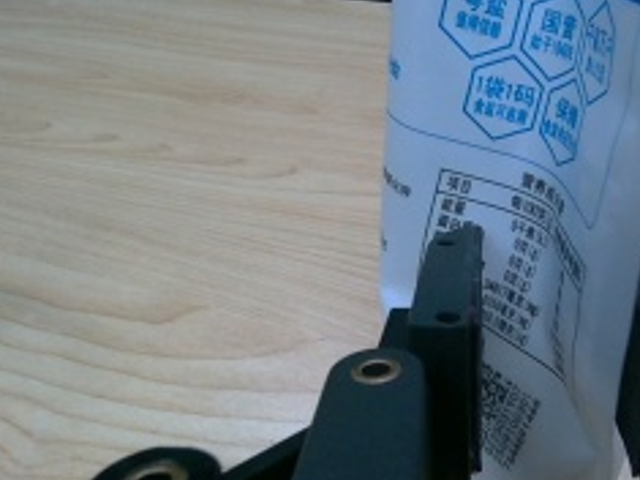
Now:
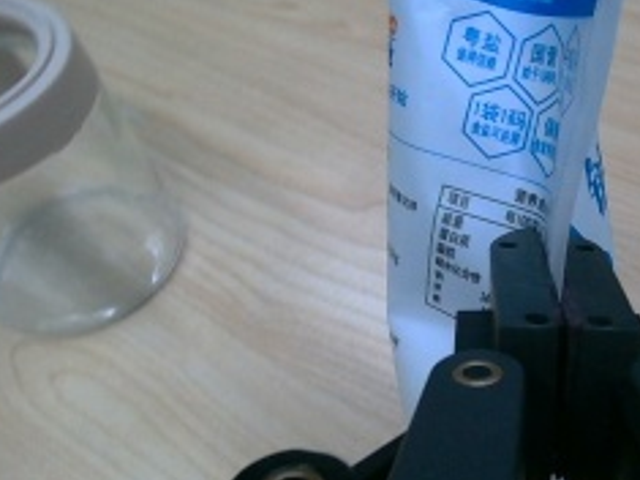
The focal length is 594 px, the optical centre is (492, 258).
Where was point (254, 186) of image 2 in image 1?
[44, 317]
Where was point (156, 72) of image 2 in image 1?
out of view
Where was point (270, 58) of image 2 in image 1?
[82, 188]
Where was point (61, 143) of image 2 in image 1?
out of view
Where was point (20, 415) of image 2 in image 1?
out of view
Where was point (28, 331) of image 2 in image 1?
out of view
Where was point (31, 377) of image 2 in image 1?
out of view
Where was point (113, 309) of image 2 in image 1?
out of view
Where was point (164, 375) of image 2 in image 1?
out of view
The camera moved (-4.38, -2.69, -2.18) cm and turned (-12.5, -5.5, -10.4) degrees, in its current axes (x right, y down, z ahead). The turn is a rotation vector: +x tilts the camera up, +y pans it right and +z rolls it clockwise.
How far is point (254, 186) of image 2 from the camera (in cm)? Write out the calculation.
Match in image 1: (44, 317)
Lens distortion: small
Corrected for the turn = (44, 317) rotated by (12.5, 5.5, 10.4) degrees = (130, 115)
Disparity in x = 130 − 254 = -124 px
Pixels from centre = 130 − 492 = -362 px
Depth = (focal length × move right − pixels from centre × move ahead) ÷ disparity = (594 × (-4.38) − (-362) × (-2.18)) ÷ (-124) = (-2601.72 − 789.16) ÷ (-124) = -3390.88 ÷ (-124) = 27.3 cm
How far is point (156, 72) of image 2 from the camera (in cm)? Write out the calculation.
Match in image 1: out of view, so can't triangulate
Depth ≈ 30.9 cm
